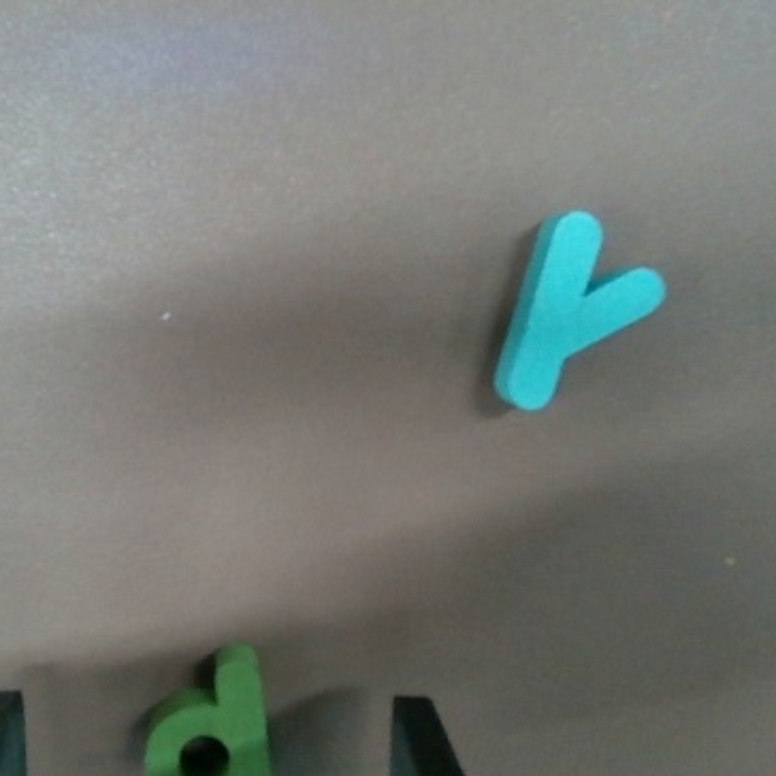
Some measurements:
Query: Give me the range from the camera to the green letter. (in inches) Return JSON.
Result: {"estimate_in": 6.2}
